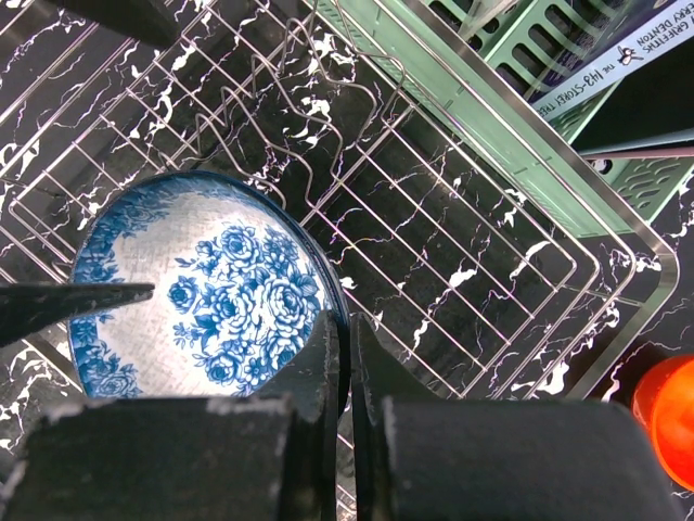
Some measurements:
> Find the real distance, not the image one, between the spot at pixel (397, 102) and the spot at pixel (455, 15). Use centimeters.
9.2 centimeters
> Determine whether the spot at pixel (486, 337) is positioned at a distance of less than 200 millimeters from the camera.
no
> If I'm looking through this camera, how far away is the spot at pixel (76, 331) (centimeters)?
16.5 centimeters
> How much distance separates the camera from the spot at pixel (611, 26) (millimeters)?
275 millimeters
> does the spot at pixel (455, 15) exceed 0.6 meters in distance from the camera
no
